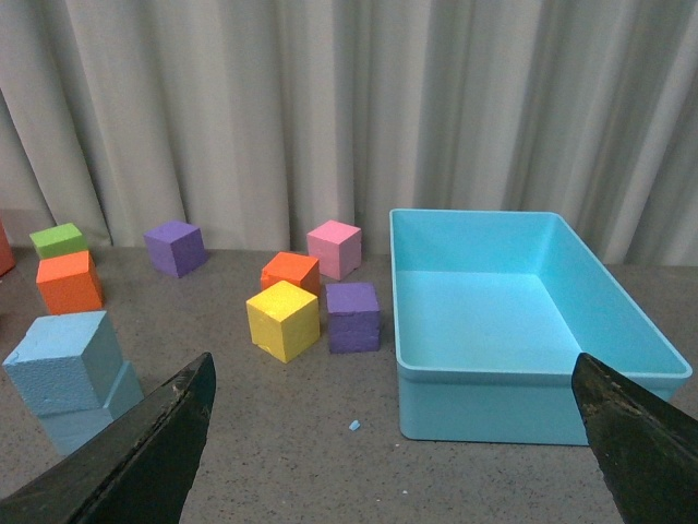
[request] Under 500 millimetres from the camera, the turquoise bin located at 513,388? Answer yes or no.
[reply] yes
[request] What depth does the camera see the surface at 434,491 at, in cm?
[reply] 36.3 centimetres
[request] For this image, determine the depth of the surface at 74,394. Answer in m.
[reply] 0.356 metres
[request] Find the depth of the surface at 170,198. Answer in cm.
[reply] 69.1 centimetres
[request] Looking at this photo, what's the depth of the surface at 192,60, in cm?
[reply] 59.9 centimetres
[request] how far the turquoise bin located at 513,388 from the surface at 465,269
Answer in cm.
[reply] 33.0 centimetres
